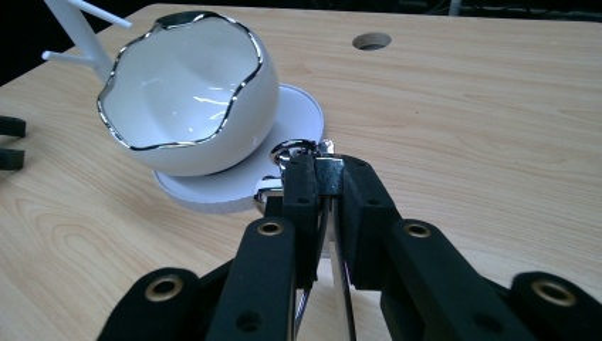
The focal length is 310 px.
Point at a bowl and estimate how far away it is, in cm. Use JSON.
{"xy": [189, 95], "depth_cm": 29.6}
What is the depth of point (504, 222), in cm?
20.5
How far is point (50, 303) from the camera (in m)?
0.223
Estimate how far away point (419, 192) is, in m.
0.232
